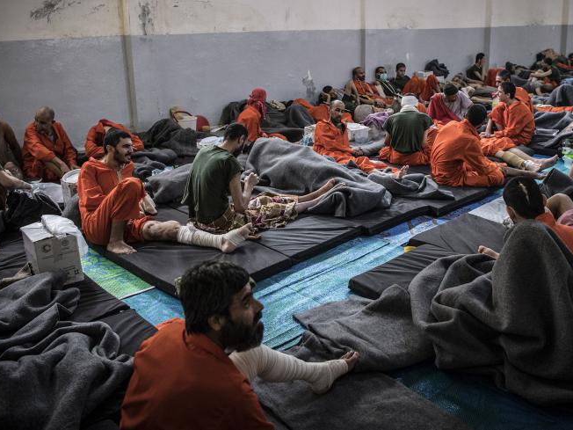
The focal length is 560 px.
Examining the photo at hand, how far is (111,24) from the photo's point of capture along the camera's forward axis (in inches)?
337

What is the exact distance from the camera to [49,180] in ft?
24.4

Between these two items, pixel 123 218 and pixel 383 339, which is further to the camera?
pixel 123 218

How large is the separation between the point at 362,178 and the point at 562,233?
3.01m

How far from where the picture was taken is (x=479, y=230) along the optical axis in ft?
16.0

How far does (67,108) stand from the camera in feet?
27.2

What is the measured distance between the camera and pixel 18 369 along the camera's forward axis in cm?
275

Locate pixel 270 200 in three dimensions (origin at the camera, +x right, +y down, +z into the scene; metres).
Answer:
(-0.16, -0.14, 5.68)

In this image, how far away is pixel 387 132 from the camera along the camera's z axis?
761 cm

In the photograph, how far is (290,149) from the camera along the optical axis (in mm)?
6553

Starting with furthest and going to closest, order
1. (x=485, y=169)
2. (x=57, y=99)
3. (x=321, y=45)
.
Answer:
1. (x=321, y=45)
2. (x=57, y=99)
3. (x=485, y=169)

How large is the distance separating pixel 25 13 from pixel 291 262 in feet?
18.5

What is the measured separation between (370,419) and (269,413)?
0.52 metres

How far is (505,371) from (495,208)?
10.5 feet

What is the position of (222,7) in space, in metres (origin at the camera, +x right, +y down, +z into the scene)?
(-1.08, -3.55, 9.61)

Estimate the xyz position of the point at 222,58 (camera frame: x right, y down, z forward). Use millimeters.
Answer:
(-1110, -2741, 9837)

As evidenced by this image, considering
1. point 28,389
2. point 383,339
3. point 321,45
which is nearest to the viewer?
point 28,389

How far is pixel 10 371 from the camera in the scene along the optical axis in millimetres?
2721

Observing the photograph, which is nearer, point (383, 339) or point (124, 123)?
point (383, 339)

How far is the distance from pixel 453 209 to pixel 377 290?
2398 mm

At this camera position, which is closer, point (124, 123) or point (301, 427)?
point (301, 427)

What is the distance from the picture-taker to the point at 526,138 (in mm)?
7983

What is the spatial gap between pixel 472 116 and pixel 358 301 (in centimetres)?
340
